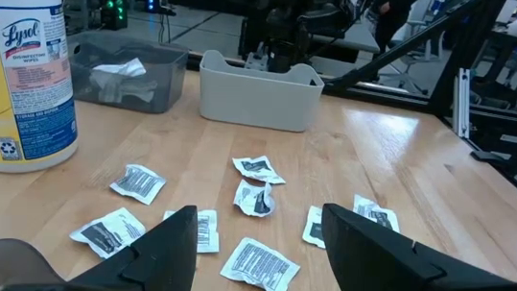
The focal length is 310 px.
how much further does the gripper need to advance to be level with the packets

Approx. 12.0 cm

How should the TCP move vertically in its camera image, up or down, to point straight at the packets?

Down

